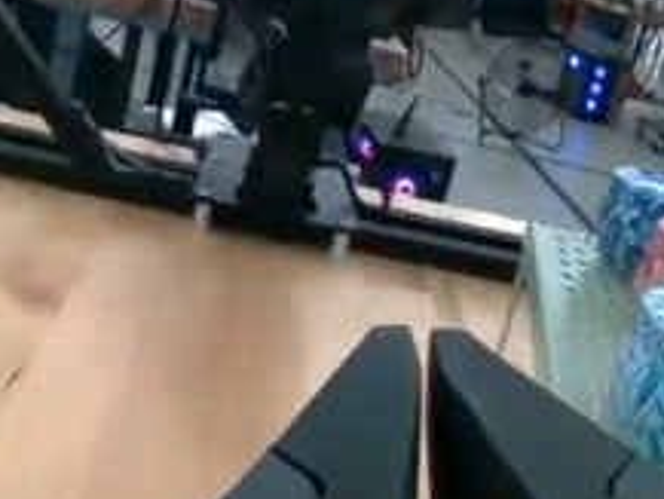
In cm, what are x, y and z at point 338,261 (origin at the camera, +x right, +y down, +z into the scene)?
(0.5, 0.8, 74.6)

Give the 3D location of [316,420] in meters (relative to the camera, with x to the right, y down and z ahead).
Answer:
(-0.001, 0.014, 0.081)

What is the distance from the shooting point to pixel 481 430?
81 millimetres

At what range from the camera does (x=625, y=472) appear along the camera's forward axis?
7.2 cm

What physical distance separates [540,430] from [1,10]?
2.347 ft

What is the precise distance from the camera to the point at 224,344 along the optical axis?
0.57m

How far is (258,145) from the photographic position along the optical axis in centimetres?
75.2

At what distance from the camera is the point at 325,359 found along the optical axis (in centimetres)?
58.4

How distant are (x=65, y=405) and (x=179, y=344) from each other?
0.10m

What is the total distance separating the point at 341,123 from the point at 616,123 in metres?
5.00

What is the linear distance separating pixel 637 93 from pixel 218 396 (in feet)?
17.14

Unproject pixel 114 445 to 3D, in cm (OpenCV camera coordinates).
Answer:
(-9.7, 8.7, 45.1)

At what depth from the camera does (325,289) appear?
68.8 cm

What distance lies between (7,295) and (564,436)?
0.53 m

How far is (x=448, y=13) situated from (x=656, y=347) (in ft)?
1.18

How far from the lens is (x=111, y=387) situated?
49.6cm

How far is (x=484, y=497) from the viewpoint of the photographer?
0.268 feet

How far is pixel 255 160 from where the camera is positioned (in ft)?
2.48
